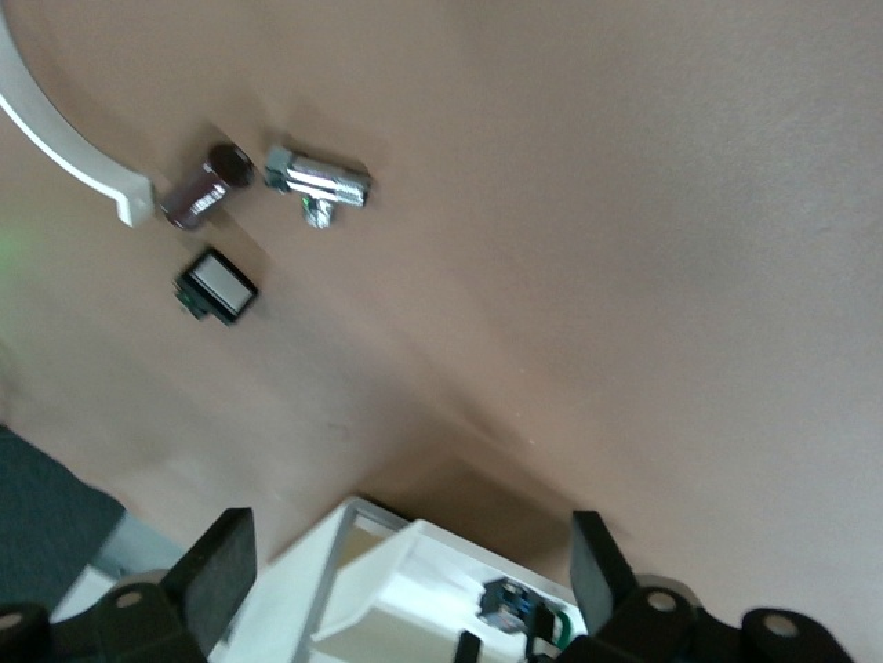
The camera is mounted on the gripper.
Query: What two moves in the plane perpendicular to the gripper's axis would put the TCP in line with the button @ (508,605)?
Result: 2.4 inches right, 7.1 inches down.
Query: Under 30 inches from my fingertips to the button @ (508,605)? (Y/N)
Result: Y.
